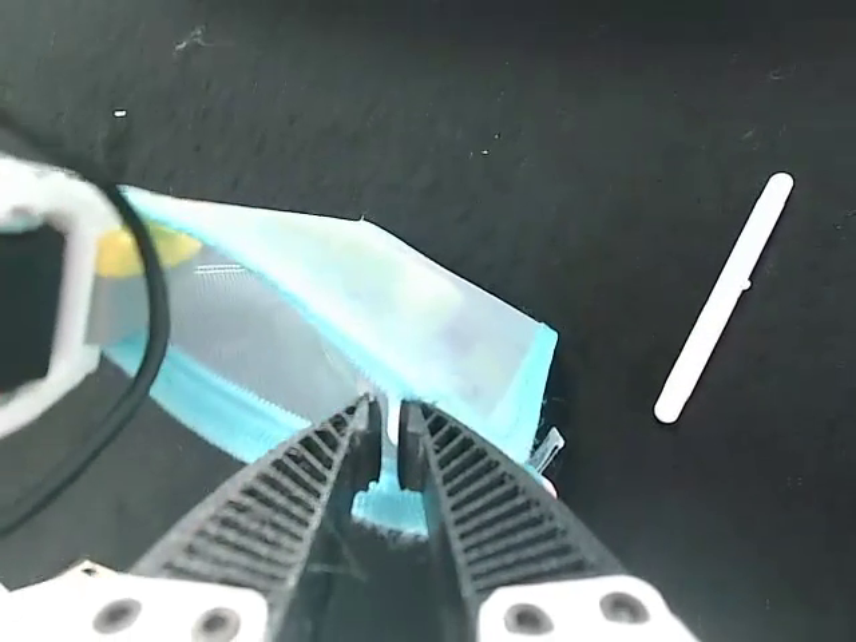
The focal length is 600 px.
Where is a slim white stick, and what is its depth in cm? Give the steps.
Position in the image: (721, 300)
Edges: (662, 423), (788, 174)
Size in pixels = √((788 − 662)² + (423 − 174)²) = 279 px
Physical size ≈ 13.9 cm
Distance from the camera = focal length × physical size / size in pixels = 600 × 13.9 / 279 = 29.9 cm
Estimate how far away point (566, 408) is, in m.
0.300
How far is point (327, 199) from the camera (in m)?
0.342
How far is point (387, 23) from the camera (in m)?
0.355
